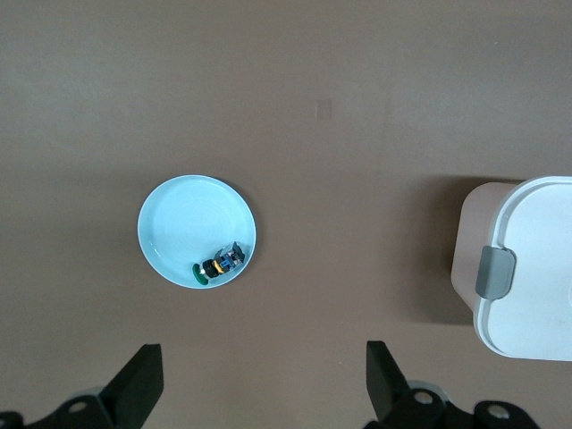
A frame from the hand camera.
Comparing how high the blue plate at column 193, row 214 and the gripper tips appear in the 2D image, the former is higher.
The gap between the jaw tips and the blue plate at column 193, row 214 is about 416 mm.
